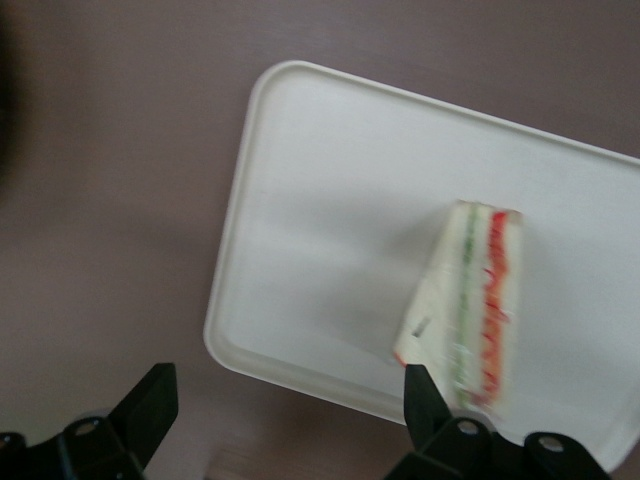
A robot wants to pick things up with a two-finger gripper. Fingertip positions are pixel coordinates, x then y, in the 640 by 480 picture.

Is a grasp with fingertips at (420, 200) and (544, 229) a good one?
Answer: No

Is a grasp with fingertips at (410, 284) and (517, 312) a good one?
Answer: Yes

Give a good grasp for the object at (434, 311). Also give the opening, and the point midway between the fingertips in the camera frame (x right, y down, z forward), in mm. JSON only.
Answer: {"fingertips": [[410, 281], [518, 312]], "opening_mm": 77, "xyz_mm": [98, 36, 267]}

